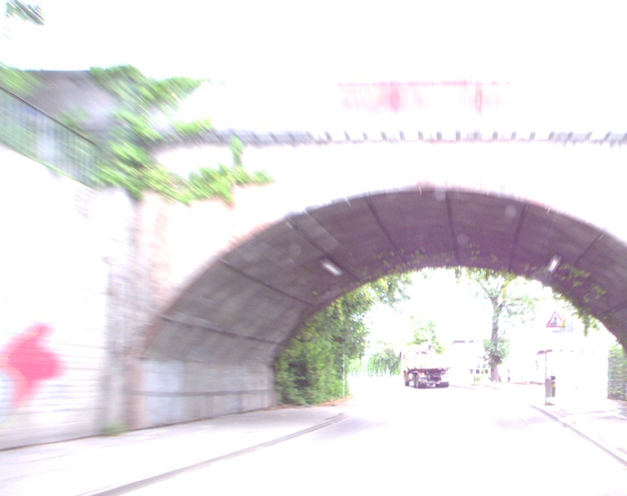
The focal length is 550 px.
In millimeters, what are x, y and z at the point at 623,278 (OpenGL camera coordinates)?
(8113, -565, -13185)

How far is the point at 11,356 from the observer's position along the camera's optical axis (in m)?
11.8

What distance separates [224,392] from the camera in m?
18.3

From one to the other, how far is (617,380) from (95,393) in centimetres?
1925

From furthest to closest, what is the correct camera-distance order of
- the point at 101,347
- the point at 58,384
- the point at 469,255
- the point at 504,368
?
the point at 504,368 → the point at 469,255 → the point at 101,347 → the point at 58,384

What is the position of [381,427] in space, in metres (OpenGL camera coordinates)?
(1.78, -4.85, -14.87)

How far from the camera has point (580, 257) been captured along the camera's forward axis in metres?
14.0

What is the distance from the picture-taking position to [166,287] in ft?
47.5

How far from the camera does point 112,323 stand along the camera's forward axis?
14.1 metres

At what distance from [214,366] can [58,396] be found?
5.74 meters

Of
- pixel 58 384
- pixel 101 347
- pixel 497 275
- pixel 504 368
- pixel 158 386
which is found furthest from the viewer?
pixel 504 368

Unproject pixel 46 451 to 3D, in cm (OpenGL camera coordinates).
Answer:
(-466, -373, -1130)

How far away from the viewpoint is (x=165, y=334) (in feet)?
49.3

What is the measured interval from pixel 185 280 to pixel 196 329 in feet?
6.74

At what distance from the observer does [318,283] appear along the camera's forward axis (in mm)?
19175

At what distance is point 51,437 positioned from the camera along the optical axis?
12181mm

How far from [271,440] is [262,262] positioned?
4965 millimetres

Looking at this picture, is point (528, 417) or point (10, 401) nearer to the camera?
point (10, 401)

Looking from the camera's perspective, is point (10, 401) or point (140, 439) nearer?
point (10, 401)

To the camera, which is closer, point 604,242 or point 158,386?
point 604,242

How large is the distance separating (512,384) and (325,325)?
18.5 metres

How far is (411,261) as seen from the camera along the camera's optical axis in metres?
19.8

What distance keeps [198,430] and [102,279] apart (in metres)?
4.06
